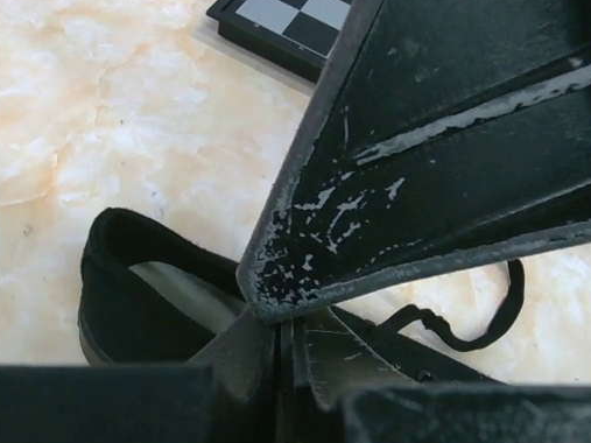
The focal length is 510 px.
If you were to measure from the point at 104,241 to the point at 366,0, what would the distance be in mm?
137

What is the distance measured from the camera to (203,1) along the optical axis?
15.00 inches

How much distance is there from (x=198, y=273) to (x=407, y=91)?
0.471 feet

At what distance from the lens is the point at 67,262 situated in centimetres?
24.6

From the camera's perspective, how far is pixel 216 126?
31.8 cm

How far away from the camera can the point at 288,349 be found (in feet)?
0.307

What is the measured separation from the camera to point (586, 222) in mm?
76

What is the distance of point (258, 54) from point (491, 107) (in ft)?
1.013

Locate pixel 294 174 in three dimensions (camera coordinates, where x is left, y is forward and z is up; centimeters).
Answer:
(0.0, 9.0, 0.8)

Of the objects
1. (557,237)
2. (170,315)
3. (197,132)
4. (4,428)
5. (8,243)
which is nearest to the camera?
(4,428)

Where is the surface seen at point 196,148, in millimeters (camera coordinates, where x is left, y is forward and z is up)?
(60, 305, 44)

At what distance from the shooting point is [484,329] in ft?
0.956

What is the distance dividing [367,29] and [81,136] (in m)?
0.248

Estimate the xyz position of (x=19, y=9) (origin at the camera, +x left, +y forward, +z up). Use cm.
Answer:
(18.3, 32.7, 14.0)

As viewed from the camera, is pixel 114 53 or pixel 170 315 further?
pixel 114 53

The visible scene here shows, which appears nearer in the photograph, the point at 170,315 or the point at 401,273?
the point at 401,273

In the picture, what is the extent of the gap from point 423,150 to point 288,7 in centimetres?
32.4

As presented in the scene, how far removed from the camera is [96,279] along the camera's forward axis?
0.609 ft

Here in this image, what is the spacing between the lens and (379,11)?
7.9 centimetres

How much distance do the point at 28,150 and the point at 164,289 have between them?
0.433 feet

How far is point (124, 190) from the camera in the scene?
0.907 ft

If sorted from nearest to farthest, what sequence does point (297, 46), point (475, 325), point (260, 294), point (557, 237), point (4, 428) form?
point (4, 428)
point (557, 237)
point (260, 294)
point (475, 325)
point (297, 46)
